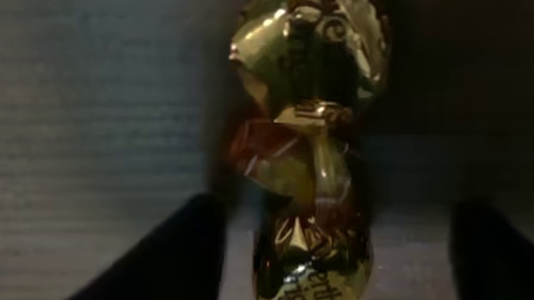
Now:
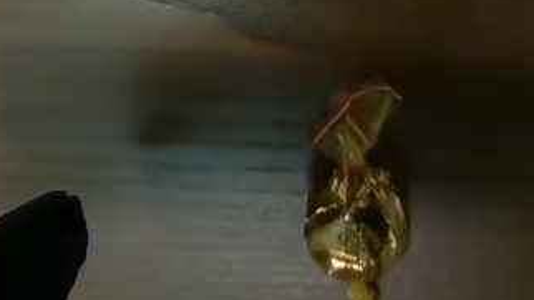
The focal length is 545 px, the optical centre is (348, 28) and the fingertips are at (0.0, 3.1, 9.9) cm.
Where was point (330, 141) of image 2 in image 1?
out of view
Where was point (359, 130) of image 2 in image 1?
out of view
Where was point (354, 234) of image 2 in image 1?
[302, 57]
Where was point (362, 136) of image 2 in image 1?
out of view
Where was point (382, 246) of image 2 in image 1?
[350, 78]
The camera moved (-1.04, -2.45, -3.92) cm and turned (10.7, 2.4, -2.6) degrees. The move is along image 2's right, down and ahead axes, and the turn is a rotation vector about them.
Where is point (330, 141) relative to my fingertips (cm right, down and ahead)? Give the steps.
In image 1: out of view, so can't triangulate
Depth by eye ≈ 11.1 cm
Right of the camera = (x − centre x) × depth / focal length = (330 − 348) × 11.1 / 545 = -0.4 cm
Down from the camera = (y − centre y) × depth / focal length = (141 − 28) × 11.1 / 545 = 2.3 cm
From the fingertips = (right, down, depth) − fingertips = (-0.4, 2.3, 11.1) − (0.0, 3.1, 9.9) = (-0.4, -0.8, 1.2) cm
Would the fingertips close on that exact spot? maybe
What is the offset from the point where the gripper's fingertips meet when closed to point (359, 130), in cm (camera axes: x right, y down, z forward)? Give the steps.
In image 1: out of view, so can't triangulate
Depth by eye ≈ 10.9 cm
Right of the camera = (x − centre x) × depth / focal length = (359 − 348) × 10.9 / 545 = 0.2 cm
Down from the camera = (y − centre y) × depth / focal length = (130 − 28) × 10.9 / 545 = 2.0 cm
From the fingertips = (right, down, depth) − fingertips = (0.2, 2.0, 10.9) − (0.0, 3.1, 9.9) = (0.2, -1.1, 1.0) cm
Would the fingertips close on that exact spot? maybe
